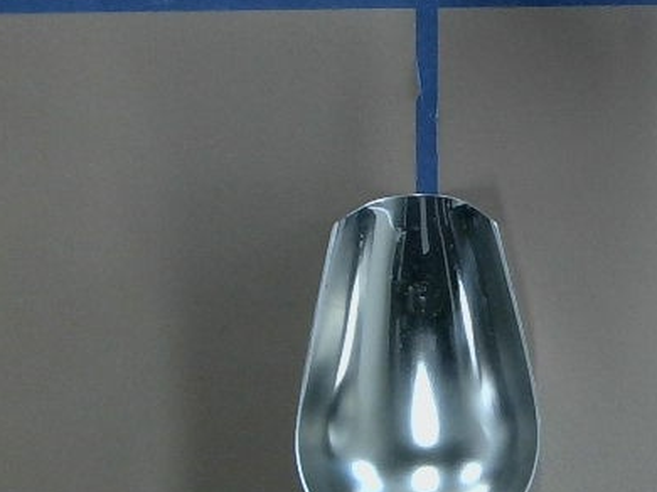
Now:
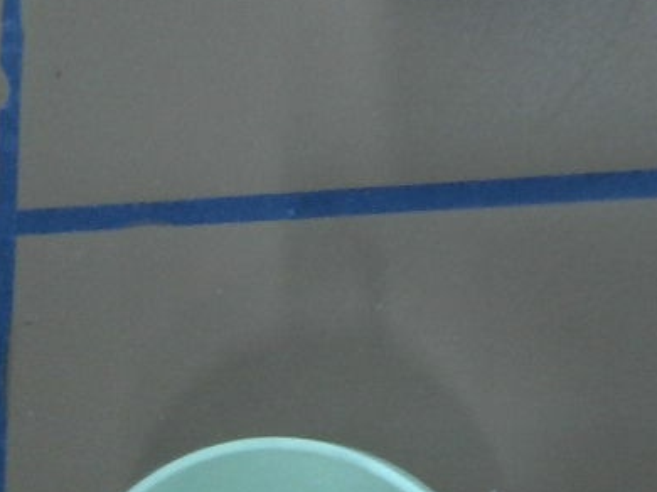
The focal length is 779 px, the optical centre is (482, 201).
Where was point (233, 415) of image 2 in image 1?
out of view
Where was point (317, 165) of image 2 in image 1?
out of view
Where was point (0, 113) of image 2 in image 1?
out of view
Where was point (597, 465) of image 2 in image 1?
[21, 204]
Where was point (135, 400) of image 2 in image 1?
out of view
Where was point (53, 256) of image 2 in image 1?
out of view
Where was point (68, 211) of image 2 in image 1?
out of view
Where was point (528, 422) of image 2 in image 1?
out of view
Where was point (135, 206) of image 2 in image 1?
out of view
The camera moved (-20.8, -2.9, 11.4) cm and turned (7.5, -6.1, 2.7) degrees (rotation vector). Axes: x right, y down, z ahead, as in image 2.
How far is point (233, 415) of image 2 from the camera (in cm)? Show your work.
In image 1: out of view, so can't triangulate
Estimated depth ~ 27.4 cm
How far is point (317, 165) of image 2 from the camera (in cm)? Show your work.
In image 1: out of view, so can't triangulate
Estimated depth ~ 28.2 cm
